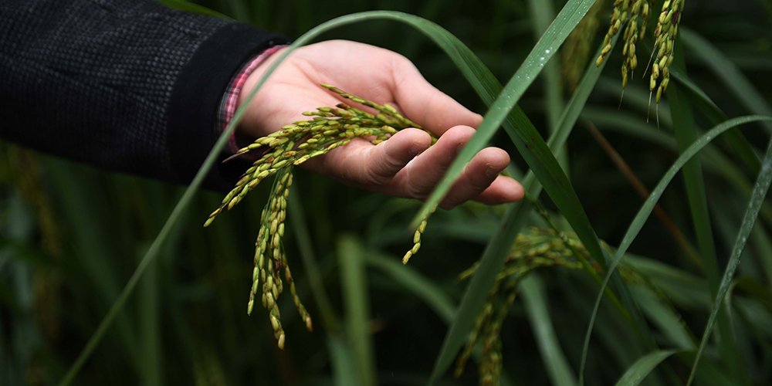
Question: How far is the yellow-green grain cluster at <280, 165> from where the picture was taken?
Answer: 34.7 centimetres.

